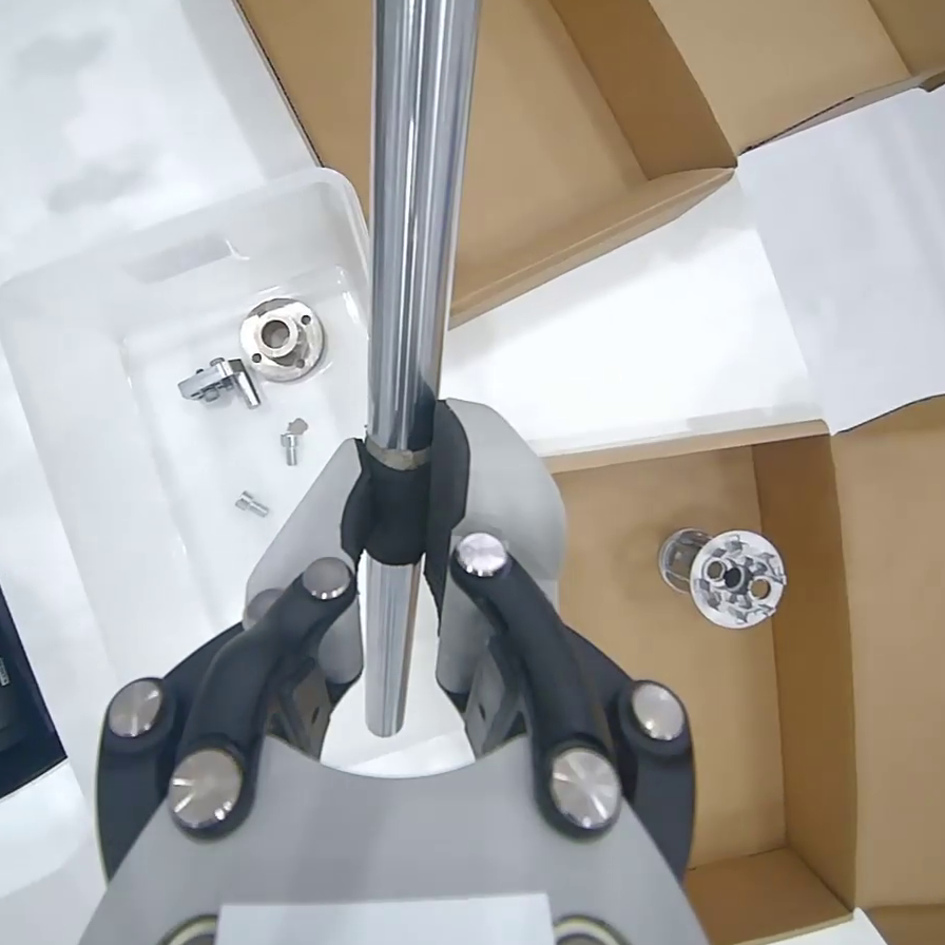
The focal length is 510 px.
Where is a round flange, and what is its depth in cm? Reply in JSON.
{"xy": [282, 334], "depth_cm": 34.8}
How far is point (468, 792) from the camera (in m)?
0.057
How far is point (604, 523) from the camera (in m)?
0.350
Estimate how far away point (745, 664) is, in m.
0.349
